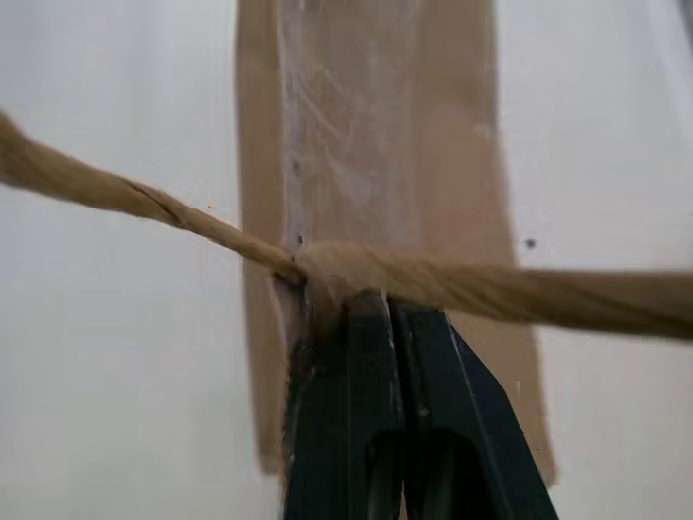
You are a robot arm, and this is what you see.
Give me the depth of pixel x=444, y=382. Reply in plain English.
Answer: Along the camera's viewing axis, pixel x=444, y=382 is 6.3 cm out.
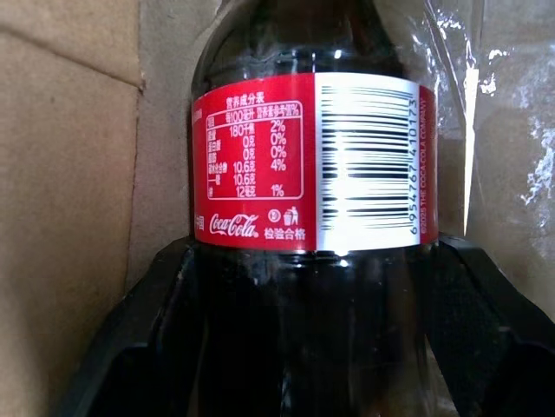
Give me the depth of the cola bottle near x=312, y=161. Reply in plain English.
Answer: Along the camera's viewing axis, the cola bottle near x=312, y=161 is 6.3 cm out.
